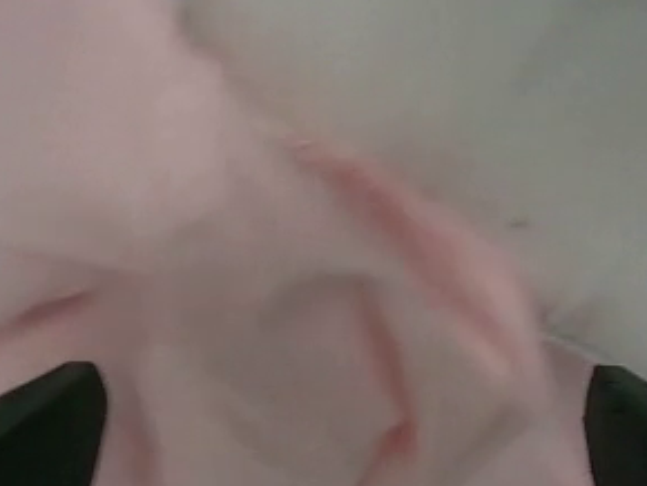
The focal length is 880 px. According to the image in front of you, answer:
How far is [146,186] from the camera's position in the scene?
0.562ft

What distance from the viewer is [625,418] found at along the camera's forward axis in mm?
124

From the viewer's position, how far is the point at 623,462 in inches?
4.90

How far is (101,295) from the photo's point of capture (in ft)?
0.632

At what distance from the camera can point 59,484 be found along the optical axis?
13.3 centimetres

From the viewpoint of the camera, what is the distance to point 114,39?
0.177 m

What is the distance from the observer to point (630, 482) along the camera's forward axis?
12.2 cm
